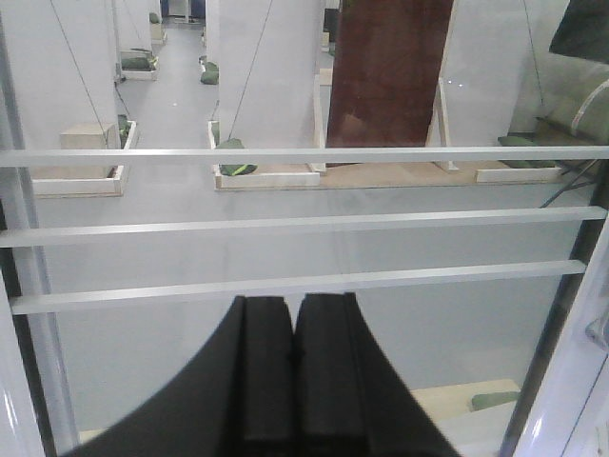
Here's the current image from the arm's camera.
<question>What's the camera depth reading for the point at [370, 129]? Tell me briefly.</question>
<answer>From the lens, the point at [370, 129] is about 413 mm away.</answer>
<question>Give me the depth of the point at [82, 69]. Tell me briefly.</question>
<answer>The point at [82, 69] sits 352 mm from the camera.</answer>
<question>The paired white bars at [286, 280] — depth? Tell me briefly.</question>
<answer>In camera coordinates, the paired white bars at [286, 280] has a depth of 459 mm.</answer>
